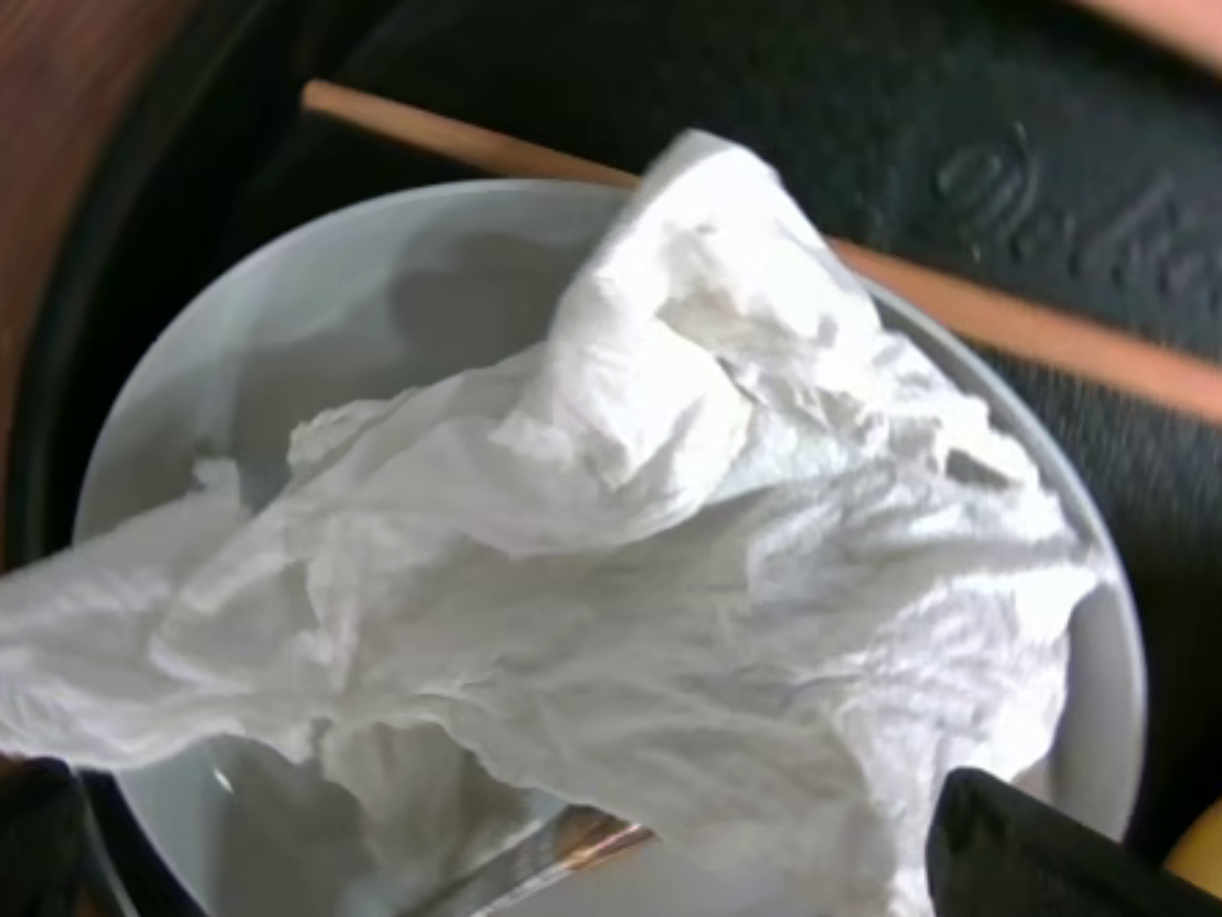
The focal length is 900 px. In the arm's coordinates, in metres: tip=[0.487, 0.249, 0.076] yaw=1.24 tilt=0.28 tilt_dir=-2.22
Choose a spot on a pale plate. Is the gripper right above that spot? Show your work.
Pale plate: at (403, 293)
Where the gripper would land: (571, 638)
Error right in the image ≈ -0.033 m
Error up in the image ≈ 0.046 m
Image right, in the arm's axes = (cos(yaw), sin(yaw)) = (cos(1.24), sin(1.24)) = (0.325, 0.946)
Image up, in the arm's axes = (-sin(yaw), cos(yaw)) = (-0.946, 0.325)
Move = error right * image right + error up * image up = -0.033 * (0.325, 0.946) + 0.046 * (-0.946, 0.325) = (-0.054, -0.016) m
Target = tip + move = (0.487, 0.249) + (-0.054, -0.016) = (0.433, 0.233) m
Distance to move = sqrt((-0.054)^2 + (-0.016)^2) = 0.056 m
Lined up (within 0.02 m)? 0.056 >= 0.02, so no
